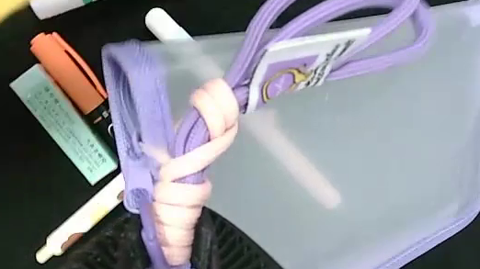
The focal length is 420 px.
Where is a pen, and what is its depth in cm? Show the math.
Location: (58, 58)
Edges: (70, 98), (96, 77)
Size in the image = sqrt((96 - 70)^2 + (98 - 77)^2) = 33 px
Real size: about 1.6 cm
Distance = focal length * real size / size in the image = 420 * 1.6 / 33 = 20.4 cm
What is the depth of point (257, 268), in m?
0.100
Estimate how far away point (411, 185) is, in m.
0.249
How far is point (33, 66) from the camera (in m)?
0.189
